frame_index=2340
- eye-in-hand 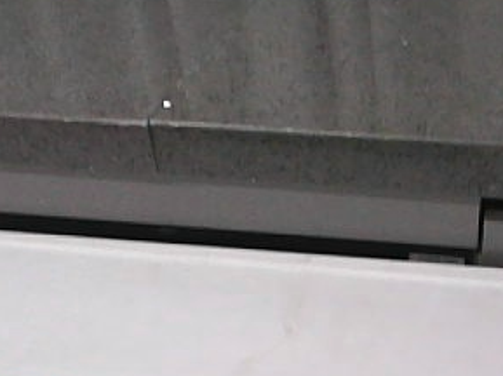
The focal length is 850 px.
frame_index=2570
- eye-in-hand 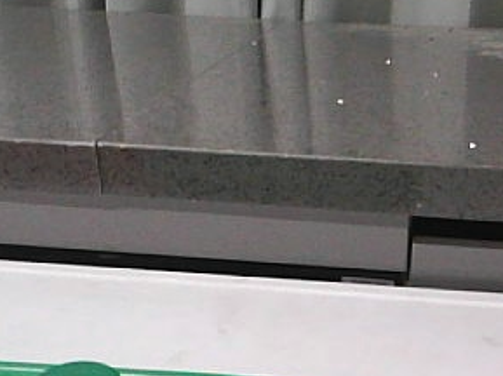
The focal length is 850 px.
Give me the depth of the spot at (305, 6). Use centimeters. The scene depth at the spot at (305, 6) is 119.4 centimeters.
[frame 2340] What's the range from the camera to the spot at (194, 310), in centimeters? The distance from the camera to the spot at (194, 310) comes out to 57.5 centimeters.
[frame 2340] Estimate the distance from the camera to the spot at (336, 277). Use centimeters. Measured from the camera, the spot at (336, 277) is 59.3 centimeters away.
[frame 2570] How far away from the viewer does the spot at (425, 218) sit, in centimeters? Judging by eye, the spot at (425, 218) is 60.8 centimeters from the camera.
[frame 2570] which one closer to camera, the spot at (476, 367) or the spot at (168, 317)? Between the spot at (476, 367) and the spot at (168, 317), the lens is nearest to the spot at (476, 367).
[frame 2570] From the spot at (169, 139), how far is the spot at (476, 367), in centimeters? The distance from the spot at (169, 139) to the spot at (476, 367) is 28.0 centimeters.
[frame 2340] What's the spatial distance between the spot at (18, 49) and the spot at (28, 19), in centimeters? The vector from the spot at (18, 49) to the spot at (28, 19) has a length of 7.3 centimeters.
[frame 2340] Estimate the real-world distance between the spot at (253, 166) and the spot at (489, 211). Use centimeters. As the crow flies, the spot at (253, 166) to the spot at (489, 211) is 16.5 centimeters.
